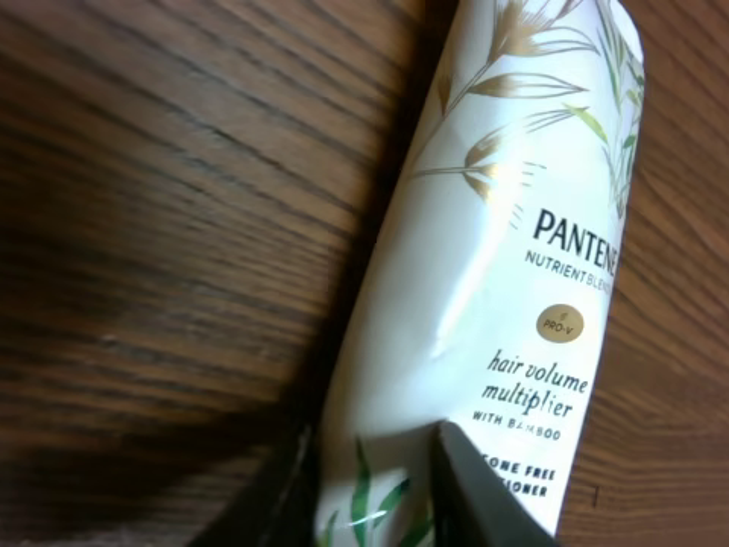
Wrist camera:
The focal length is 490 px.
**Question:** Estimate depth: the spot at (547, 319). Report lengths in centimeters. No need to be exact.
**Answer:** Approx. 10 centimeters.

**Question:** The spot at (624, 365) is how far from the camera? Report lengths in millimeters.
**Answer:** Approx. 170 millimeters.

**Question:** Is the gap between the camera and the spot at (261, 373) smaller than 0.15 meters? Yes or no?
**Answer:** Yes.

